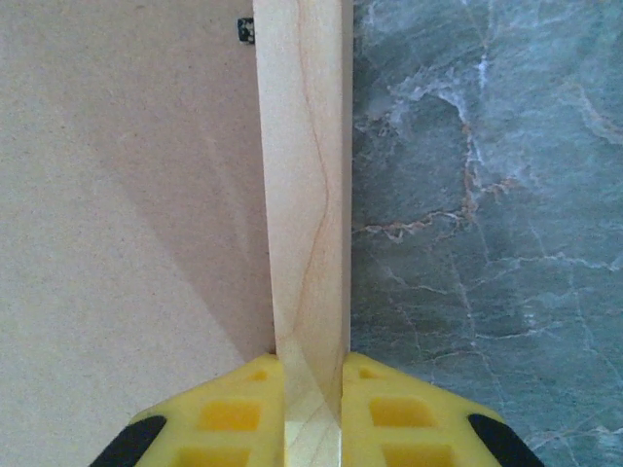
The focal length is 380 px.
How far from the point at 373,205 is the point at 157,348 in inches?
2.94

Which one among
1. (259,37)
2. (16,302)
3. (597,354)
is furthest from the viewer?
(16,302)

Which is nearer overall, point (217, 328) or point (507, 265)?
point (507, 265)

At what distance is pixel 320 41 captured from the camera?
6.4 cm

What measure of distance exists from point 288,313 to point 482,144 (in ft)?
0.175

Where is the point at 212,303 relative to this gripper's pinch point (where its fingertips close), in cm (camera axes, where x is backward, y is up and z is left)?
(-0.7, 1.6, 2.8)

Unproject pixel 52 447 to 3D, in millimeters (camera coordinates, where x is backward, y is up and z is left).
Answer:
(-136, -78, 95)

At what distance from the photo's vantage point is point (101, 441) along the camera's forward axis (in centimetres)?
13.0

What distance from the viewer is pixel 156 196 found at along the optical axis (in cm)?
9.3

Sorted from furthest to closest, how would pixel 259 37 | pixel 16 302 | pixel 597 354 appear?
1. pixel 16 302
2. pixel 597 354
3. pixel 259 37

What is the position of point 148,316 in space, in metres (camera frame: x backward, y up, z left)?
(-0.106, -0.024, 0.047)

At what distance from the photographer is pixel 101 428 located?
12.8 cm

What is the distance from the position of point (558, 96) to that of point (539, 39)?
0.036ft

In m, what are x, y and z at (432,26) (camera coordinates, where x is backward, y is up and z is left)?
(-0.071, 0.038, -0.022)

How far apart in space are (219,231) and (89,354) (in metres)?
0.064

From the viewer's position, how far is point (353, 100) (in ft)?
0.257

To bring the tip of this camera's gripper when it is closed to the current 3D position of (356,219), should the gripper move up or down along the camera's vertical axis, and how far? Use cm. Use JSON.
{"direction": "up", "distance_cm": 3.8}

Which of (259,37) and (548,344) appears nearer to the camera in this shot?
(259,37)

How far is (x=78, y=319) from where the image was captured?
0.112m

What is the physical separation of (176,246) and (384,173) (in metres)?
0.055

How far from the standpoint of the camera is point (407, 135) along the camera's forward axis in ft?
0.257

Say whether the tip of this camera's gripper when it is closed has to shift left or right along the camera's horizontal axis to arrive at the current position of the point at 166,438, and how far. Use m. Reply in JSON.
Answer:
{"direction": "left", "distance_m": 0.023}

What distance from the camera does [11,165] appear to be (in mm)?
97

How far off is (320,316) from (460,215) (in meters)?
0.037

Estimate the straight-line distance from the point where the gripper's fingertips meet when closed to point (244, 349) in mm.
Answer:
23

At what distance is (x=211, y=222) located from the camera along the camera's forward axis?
9.3 centimetres
